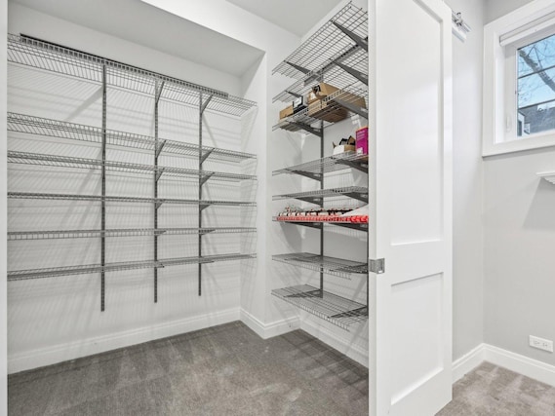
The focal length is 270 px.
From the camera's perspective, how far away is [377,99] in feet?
3.83

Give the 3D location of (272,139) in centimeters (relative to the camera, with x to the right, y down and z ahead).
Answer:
(-4, -61, 243)

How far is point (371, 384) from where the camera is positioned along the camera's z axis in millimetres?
1174

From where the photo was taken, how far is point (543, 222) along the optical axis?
1681mm

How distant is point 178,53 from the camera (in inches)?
94.1

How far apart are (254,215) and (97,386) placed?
1617mm

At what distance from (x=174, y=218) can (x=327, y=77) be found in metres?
1.75

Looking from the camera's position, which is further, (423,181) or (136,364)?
(136,364)

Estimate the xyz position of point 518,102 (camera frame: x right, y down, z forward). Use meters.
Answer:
(1.73, -0.76, 1.92)

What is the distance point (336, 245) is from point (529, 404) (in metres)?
1.39

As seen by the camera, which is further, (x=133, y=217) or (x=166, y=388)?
(x=133, y=217)

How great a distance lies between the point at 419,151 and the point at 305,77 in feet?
3.54

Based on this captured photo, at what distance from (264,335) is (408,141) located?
1.88m

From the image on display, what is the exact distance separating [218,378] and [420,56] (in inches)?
87.6

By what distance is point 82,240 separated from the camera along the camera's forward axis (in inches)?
80.1

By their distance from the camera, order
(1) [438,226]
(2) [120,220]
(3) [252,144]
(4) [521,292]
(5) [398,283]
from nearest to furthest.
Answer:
(5) [398,283]
(1) [438,226]
(4) [521,292]
(2) [120,220]
(3) [252,144]

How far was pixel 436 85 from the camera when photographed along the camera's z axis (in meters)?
1.48

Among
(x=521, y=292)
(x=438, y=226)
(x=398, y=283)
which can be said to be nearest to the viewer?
(x=398, y=283)

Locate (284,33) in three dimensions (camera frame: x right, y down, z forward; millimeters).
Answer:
(64, -1620, 2511)

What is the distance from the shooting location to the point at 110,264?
83.5 inches

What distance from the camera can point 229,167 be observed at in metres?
2.69

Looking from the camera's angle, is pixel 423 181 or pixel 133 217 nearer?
pixel 423 181

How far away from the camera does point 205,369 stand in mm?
1851
